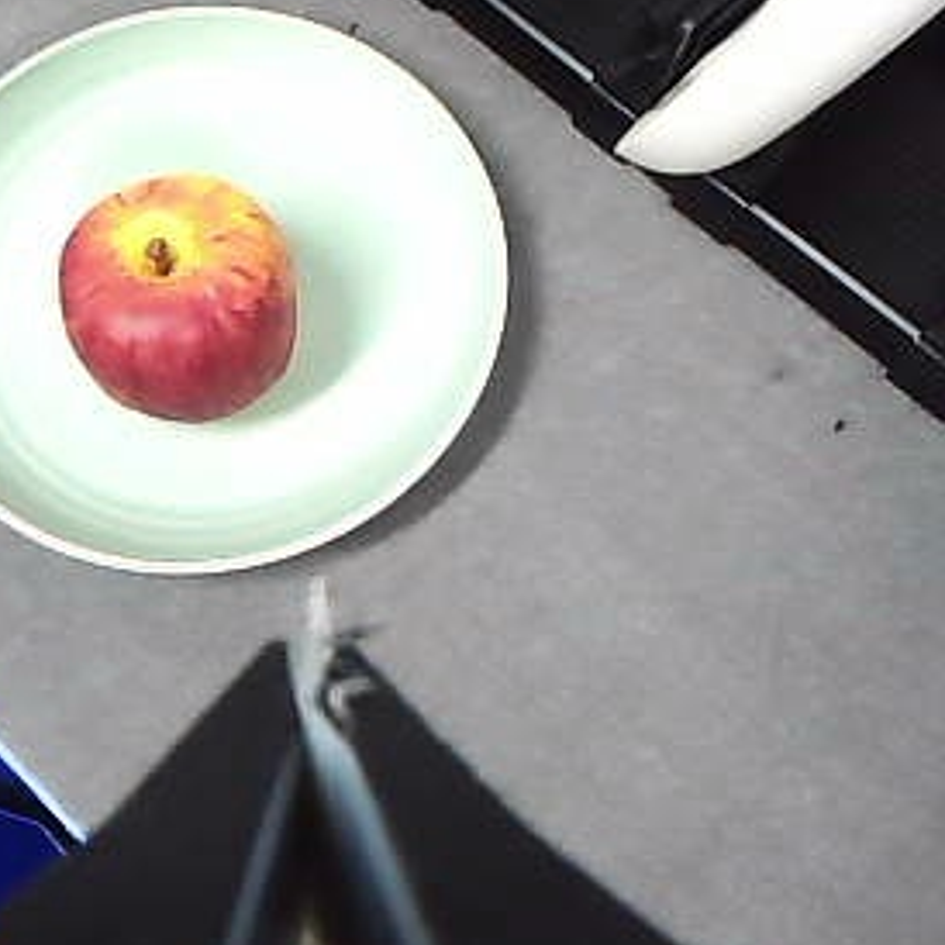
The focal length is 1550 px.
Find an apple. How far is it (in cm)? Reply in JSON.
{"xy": [174, 274], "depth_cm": 45.0}
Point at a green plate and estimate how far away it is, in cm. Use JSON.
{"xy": [267, 101], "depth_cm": 53.6}
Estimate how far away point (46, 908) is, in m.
0.09
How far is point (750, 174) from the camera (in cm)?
48.4
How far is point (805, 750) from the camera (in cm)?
46.0
